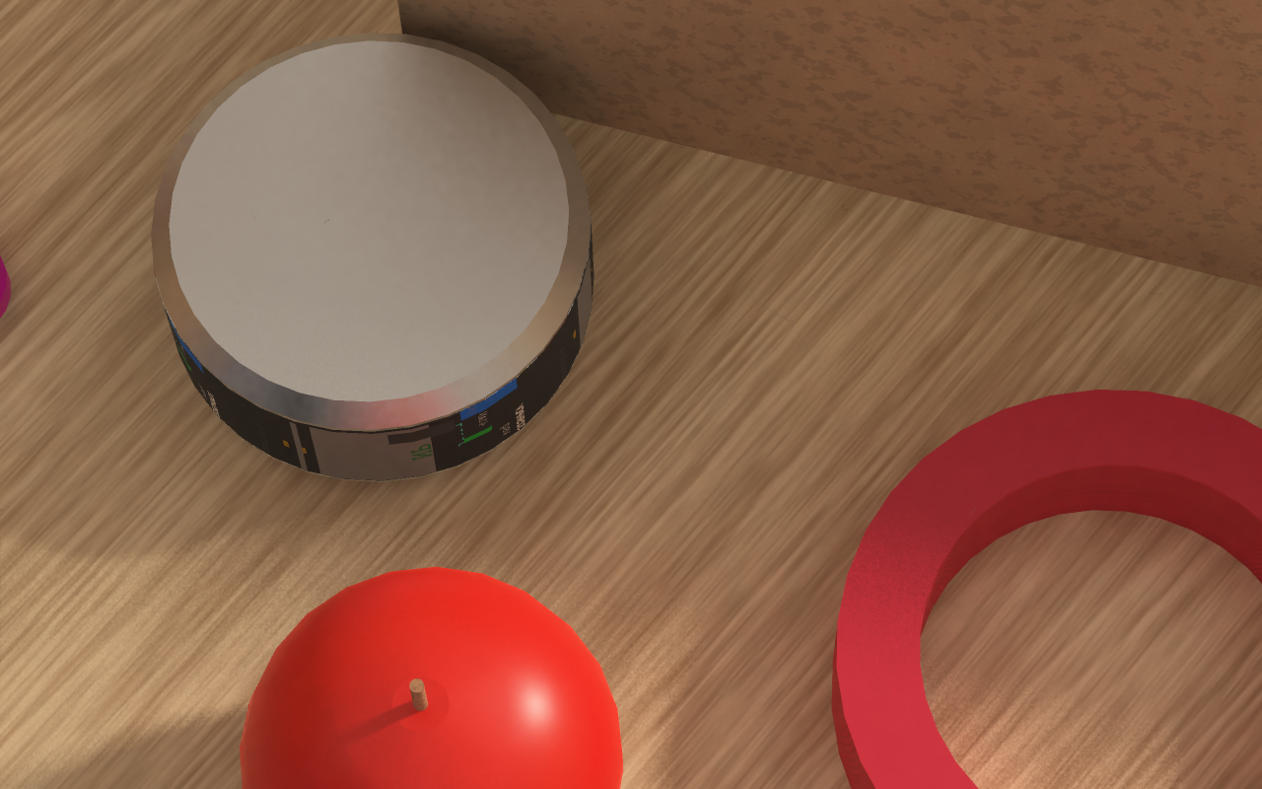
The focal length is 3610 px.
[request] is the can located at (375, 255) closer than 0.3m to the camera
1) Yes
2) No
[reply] 2
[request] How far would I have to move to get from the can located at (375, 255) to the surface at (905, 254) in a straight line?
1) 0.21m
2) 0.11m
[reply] 2
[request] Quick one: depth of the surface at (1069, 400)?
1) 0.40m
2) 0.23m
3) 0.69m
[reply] 3
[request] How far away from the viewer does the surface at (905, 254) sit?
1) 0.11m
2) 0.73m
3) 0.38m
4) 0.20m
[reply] 2
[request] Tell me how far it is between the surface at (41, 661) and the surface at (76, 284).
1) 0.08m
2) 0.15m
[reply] 1
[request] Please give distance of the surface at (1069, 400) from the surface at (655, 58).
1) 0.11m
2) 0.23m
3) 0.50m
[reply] 1
